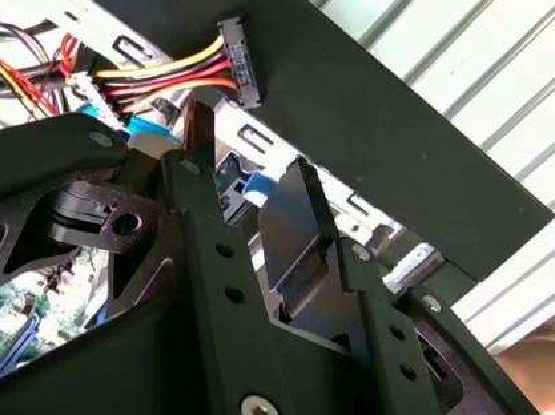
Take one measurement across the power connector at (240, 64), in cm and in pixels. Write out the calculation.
Physical size ~ 2.4 cm
Endpoints: (228, 18), (252, 108)
Size in pixels = sqrt((252 - 228)**2 + (108 - 18)**2) = 93 px
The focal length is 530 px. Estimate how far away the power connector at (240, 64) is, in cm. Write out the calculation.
Distance = focal length * physical size / size in pixels = 530 * 2.4 / 93 = 13.7 cm
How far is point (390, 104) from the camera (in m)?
0.161
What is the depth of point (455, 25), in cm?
32.4
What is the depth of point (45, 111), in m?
0.259
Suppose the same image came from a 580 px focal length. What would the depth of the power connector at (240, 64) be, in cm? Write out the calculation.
Distance = focal length * physical size / size in pixels = 580 * 2.4 / 93 = 15.0 cm
